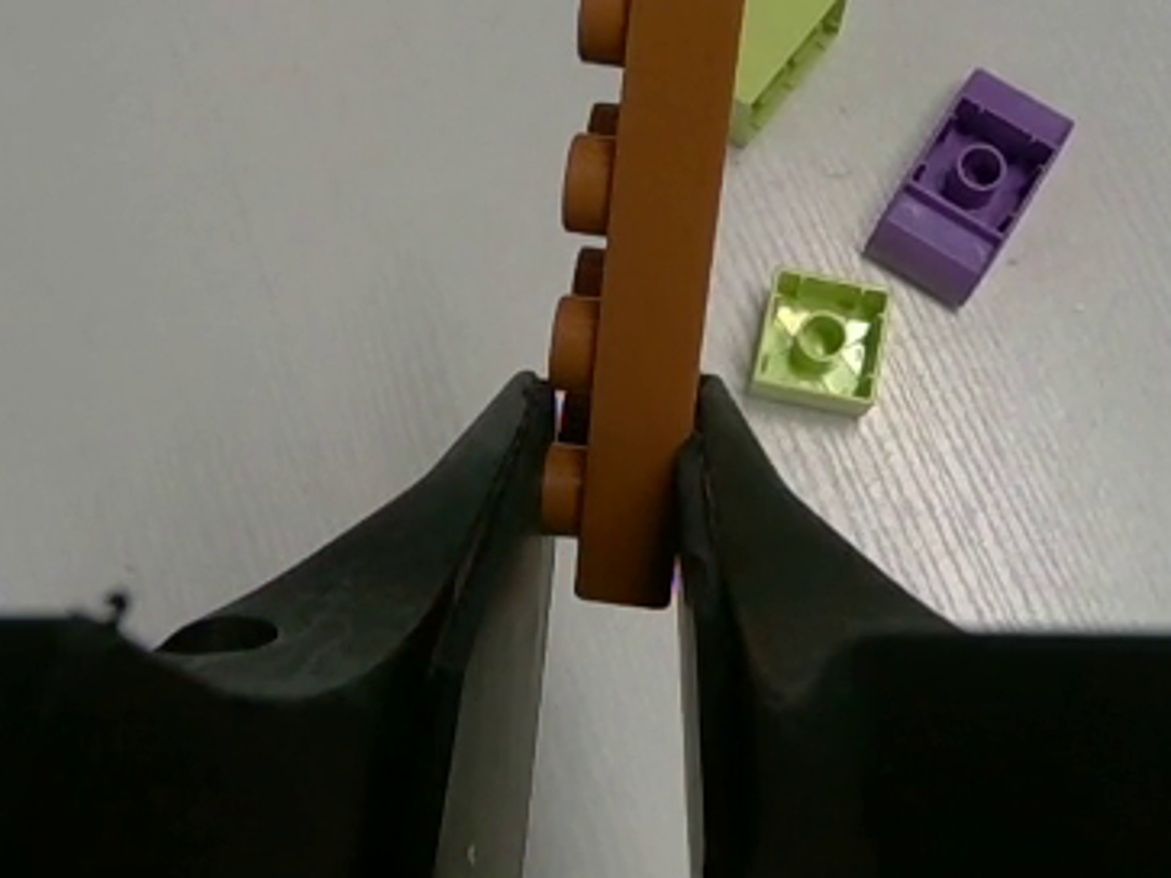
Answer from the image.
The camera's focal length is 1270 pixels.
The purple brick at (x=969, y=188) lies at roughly 0.339 m from the camera.
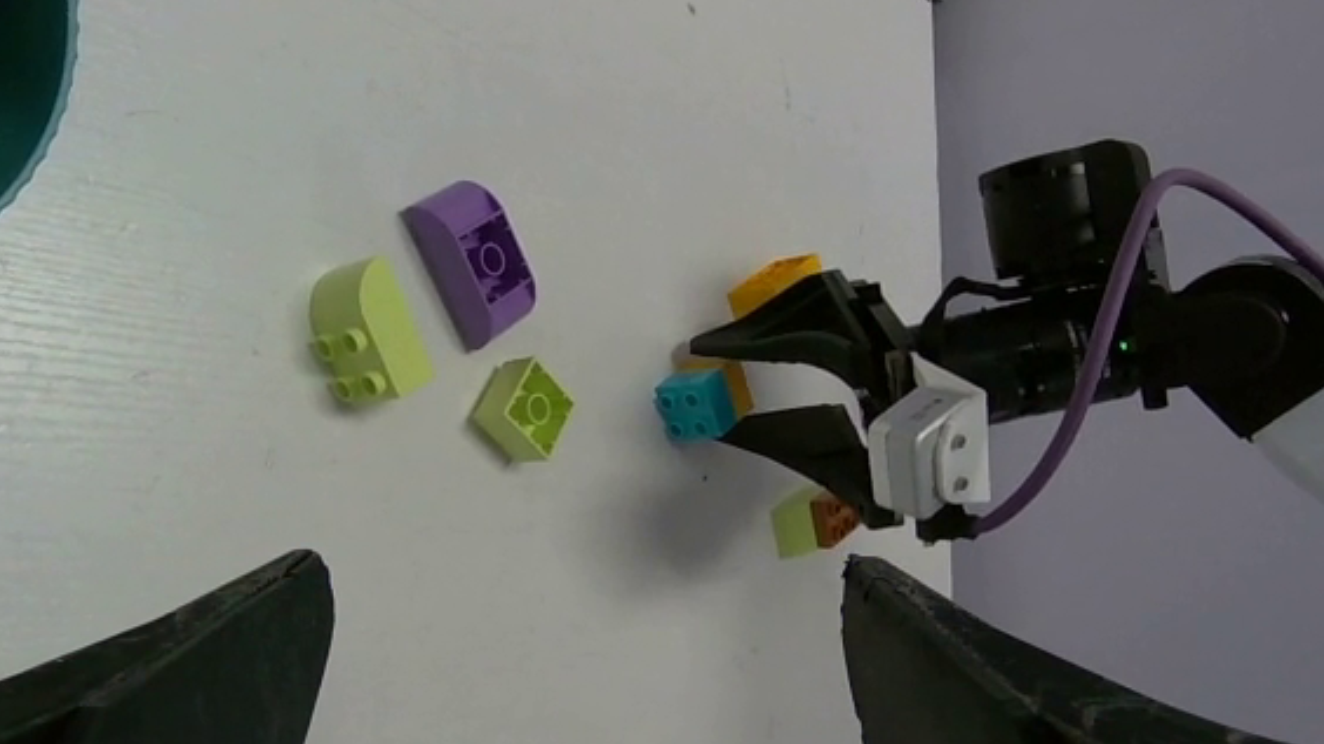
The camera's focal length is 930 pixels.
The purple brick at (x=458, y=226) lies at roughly 0.360 m from the camera.
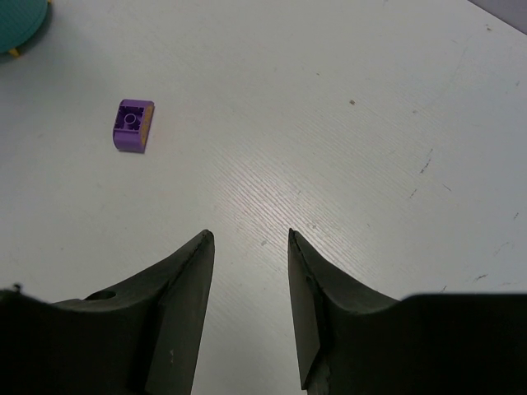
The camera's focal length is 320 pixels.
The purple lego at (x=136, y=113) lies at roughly 0.372 m from the camera.
